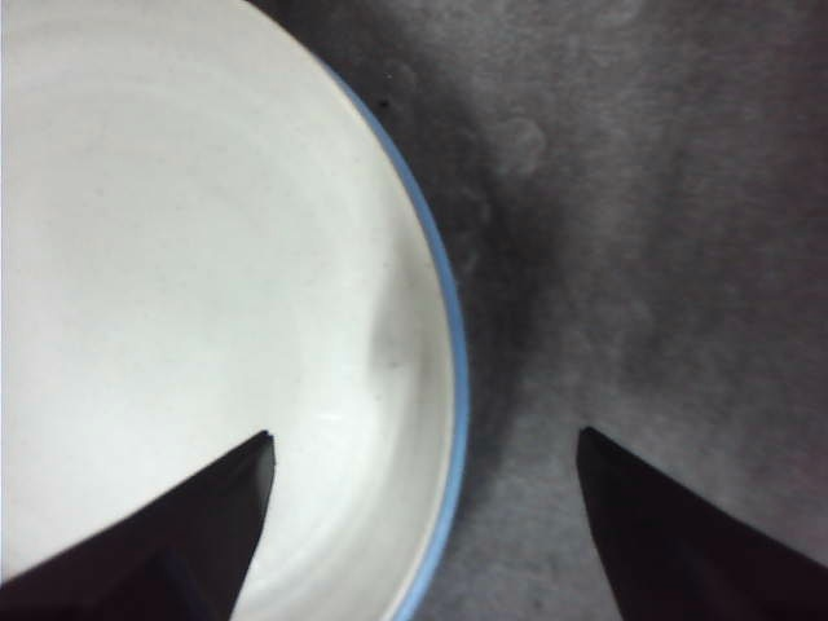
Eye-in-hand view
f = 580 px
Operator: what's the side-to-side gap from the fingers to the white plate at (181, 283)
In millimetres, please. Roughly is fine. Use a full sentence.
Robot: Taken left-right from the claw, the white plate at (181, 283) is located 72 mm left.
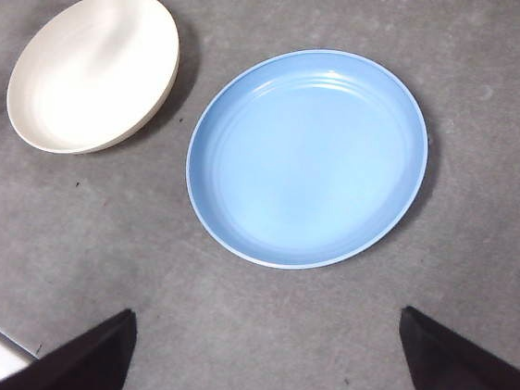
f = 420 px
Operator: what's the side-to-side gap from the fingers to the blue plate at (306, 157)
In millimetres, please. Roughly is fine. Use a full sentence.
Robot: Taken left-right from the claw, the blue plate at (306, 157) is located 33 mm right.
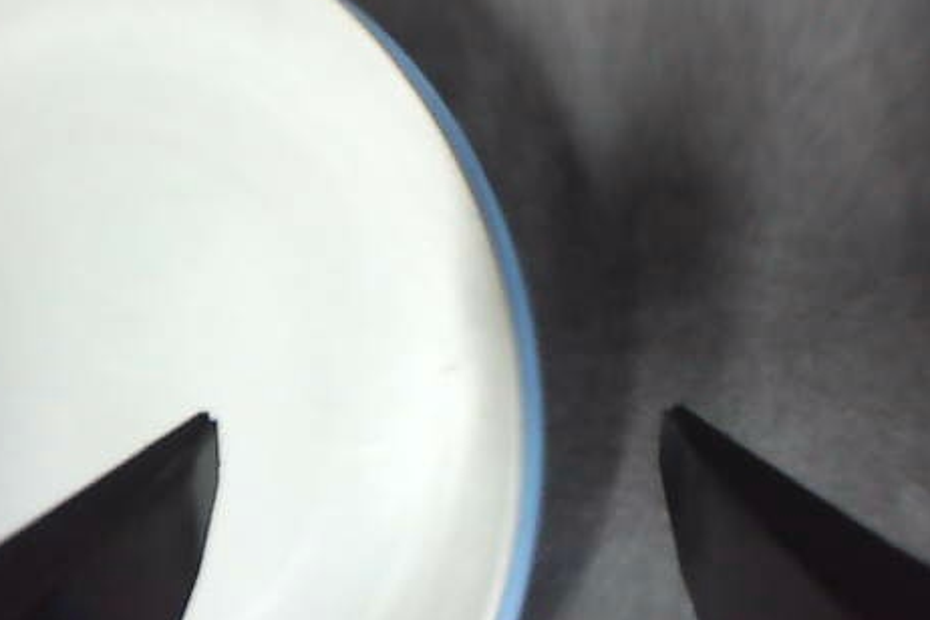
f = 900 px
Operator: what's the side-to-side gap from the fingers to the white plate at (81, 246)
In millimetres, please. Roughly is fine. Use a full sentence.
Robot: Taken left-right from the claw, the white plate at (81, 246) is located 83 mm left.
